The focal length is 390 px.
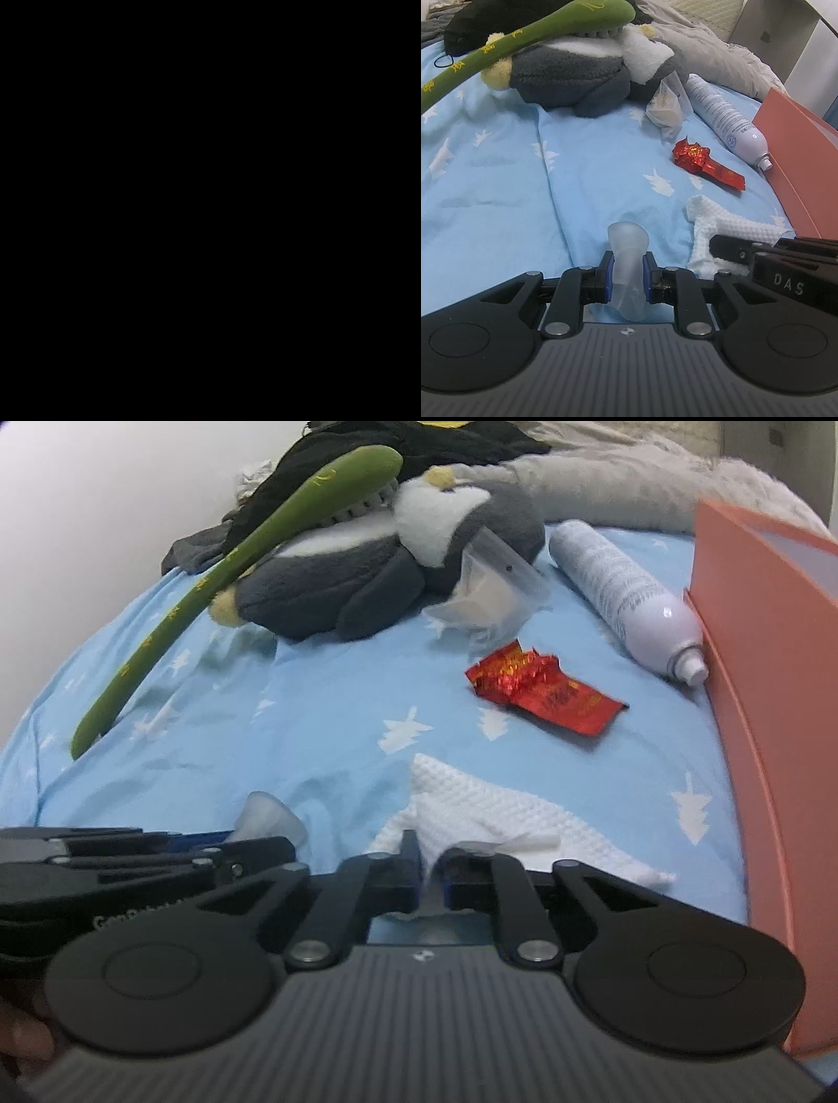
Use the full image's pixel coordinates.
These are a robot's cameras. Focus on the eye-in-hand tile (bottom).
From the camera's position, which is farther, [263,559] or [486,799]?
[263,559]

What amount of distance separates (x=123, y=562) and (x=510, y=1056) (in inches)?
64.54

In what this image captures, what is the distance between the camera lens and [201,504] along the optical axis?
1.261 metres

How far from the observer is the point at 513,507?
11.35 inches

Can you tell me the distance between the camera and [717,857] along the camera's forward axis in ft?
0.465

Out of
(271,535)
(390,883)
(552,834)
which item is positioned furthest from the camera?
(271,535)

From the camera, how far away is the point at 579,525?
0.320m

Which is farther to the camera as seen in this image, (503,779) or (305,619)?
(305,619)

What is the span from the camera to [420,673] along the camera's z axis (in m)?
0.273

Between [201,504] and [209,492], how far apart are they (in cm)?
7.6

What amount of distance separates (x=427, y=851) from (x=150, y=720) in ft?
1.028

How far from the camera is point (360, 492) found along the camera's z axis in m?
0.278

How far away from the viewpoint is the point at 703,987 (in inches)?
1.53

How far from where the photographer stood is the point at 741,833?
14.4cm

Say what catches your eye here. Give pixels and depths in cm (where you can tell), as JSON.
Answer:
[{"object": "white cloth", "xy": [503, 820], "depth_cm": 13.0}, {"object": "orange box", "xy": [760, 647]}]

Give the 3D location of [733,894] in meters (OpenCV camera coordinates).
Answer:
(0.141, 0.068, 0.128)

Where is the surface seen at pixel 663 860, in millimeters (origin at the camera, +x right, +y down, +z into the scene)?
(108, 53, 149)

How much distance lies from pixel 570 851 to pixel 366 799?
0.111 metres
